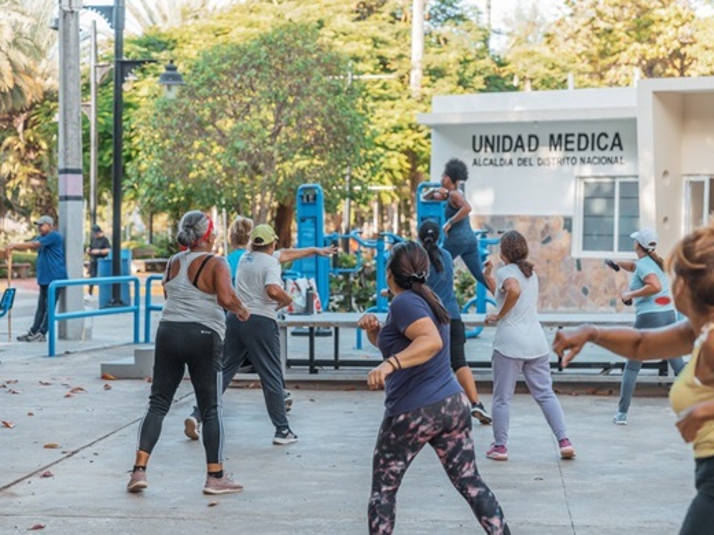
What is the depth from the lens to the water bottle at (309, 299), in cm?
1347.7
